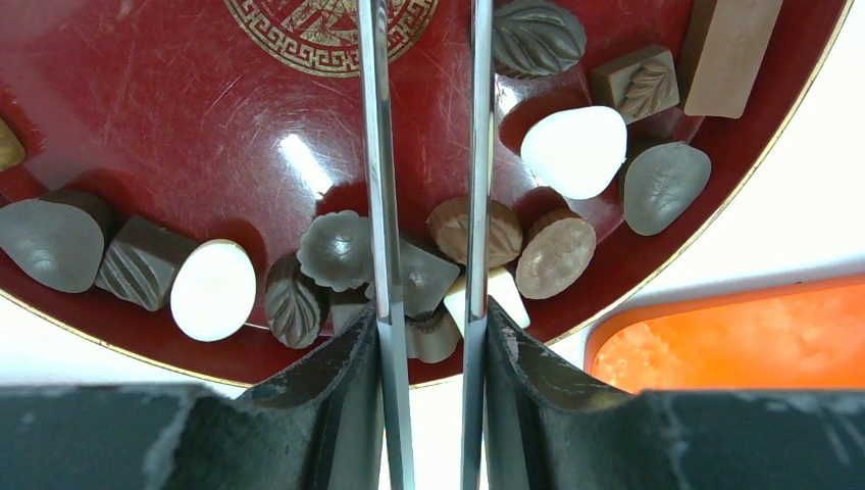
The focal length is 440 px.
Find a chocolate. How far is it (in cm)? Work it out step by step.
Position in the image: (730, 26)
Edge pixels: (683, 44), (760, 64)
Span in pixels = √((760 − 683)² + (64 − 44)²) = 80 px
Physical span ≈ 2.4 cm
Distance = focal length × physical span / span in pixels = 440 × 2.4 / 80 = 13.2 cm
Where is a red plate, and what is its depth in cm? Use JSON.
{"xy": [182, 102], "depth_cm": 14.5}
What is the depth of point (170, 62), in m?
0.139
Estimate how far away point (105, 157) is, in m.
0.150
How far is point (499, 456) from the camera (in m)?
0.089
